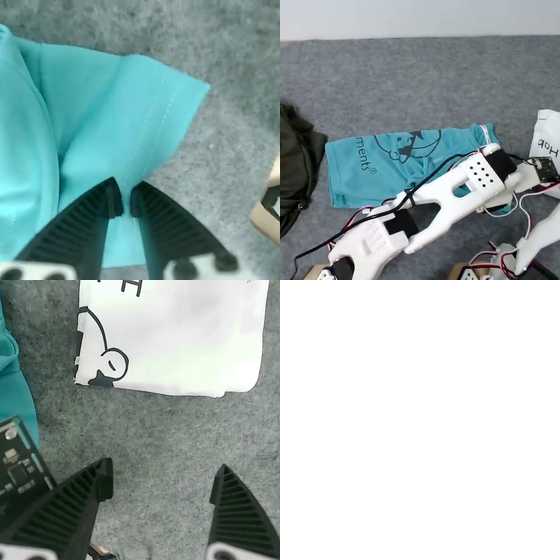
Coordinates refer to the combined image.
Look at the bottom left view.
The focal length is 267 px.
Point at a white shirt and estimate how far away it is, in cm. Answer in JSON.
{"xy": [173, 333], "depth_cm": 22.8}
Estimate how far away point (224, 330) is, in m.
0.228
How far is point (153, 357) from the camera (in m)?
0.230
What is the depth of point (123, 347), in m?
0.227
